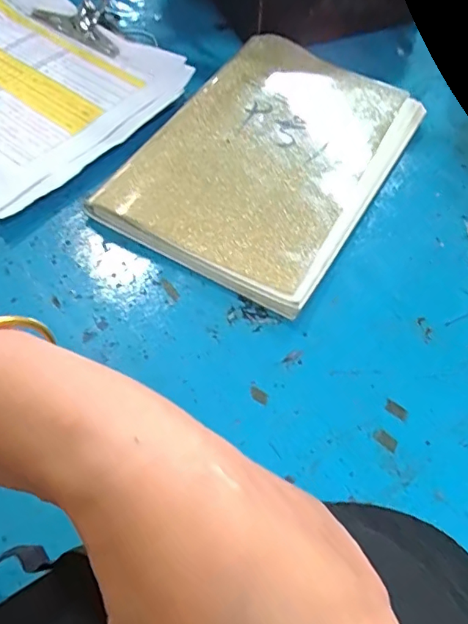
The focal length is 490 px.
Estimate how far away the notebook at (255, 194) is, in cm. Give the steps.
Edges: (319, 57), (186, 267)
True size ~ 20.1 cm
Size in pixels = sqrt((319 - 186)**2 + (267 - 57)**2) = 249 px
Depth = focal length * true size / size in pixels = 490 * 20.1 / 249 = 39.6 cm
